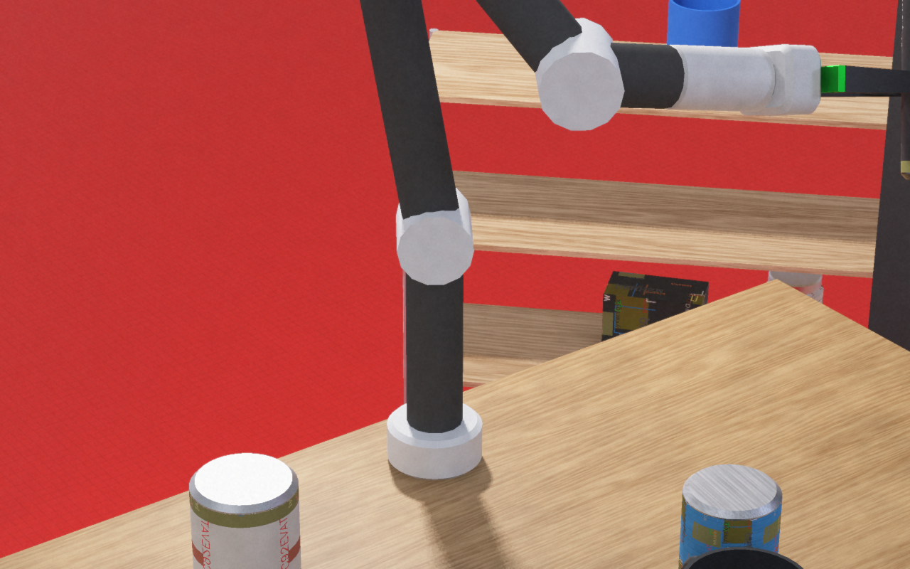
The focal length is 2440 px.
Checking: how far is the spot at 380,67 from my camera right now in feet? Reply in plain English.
The camera sees the spot at 380,67 at a depth of 6 feet.
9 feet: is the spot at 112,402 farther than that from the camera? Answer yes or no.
yes
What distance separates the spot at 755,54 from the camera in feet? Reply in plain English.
In this image, the depth of the spot at 755,54 is roughly 5 feet.
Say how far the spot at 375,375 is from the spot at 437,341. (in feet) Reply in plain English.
Going straight from the spot at 375,375 to the spot at 437,341 covers 7 feet.
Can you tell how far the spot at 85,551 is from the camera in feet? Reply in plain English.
Seen from the camera, the spot at 85,551 lies at a depth of 6 feet.
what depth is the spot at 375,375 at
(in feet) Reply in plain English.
The spot at 375,375 has a depth from the camera of 13 feet.
